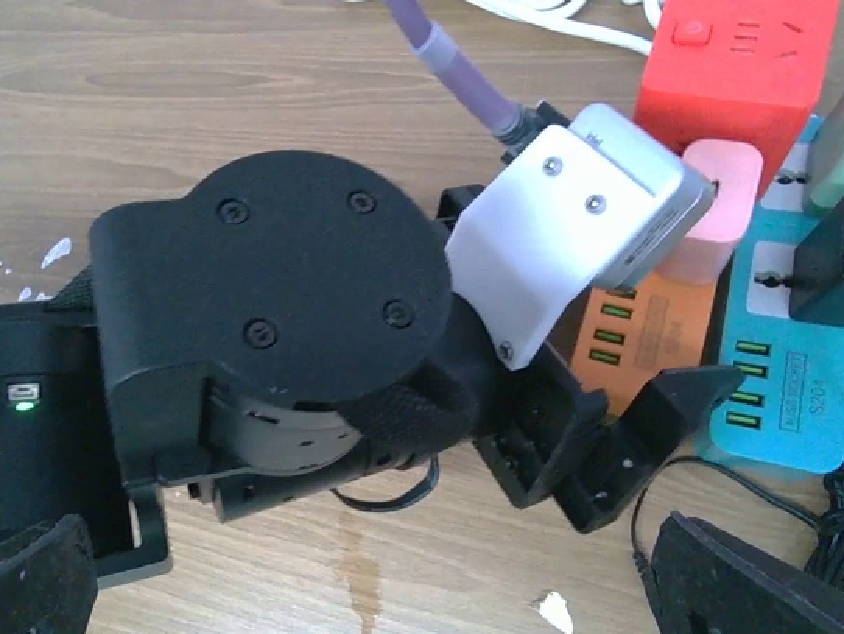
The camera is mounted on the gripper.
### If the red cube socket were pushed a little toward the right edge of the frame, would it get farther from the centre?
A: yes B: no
A: yes

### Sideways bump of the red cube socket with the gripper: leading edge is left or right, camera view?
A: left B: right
B: right

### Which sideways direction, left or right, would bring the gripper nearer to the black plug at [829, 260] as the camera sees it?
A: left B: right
B: right

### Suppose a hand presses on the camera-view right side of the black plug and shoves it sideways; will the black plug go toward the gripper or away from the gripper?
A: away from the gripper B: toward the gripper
B: toward the gripper

